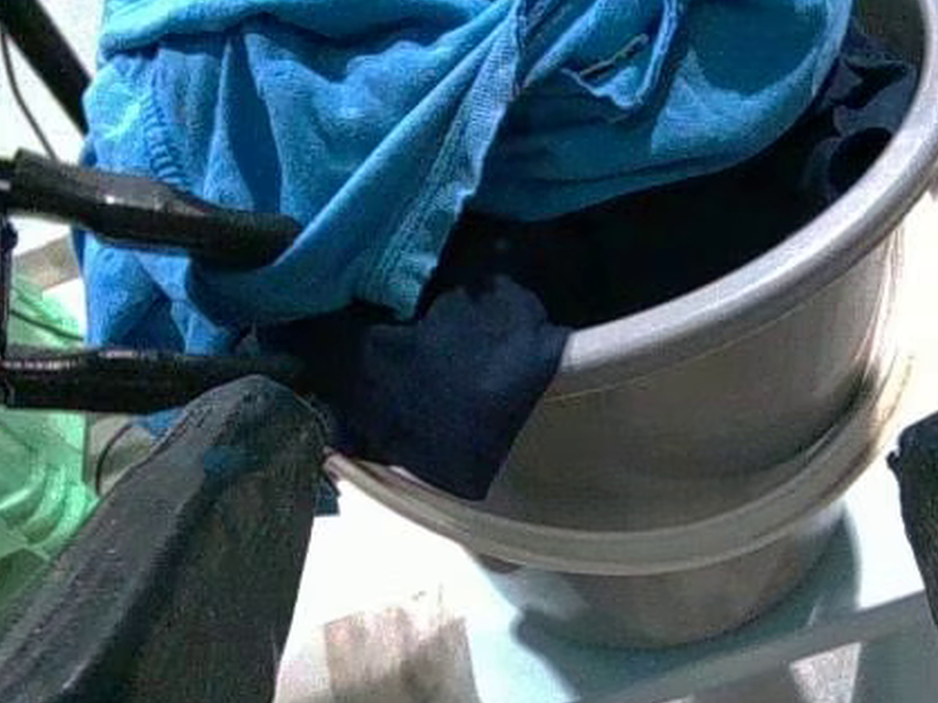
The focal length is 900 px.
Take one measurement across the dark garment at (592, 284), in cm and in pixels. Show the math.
True size ≈ 21.8 cm
Opposite edges: (339, 434), (910, 97)
Size in pixels = √((910 − 339)² + (434 − 97)²) = 663 px
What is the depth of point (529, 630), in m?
0.57
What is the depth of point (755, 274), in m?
0.26
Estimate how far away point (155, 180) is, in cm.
24.9
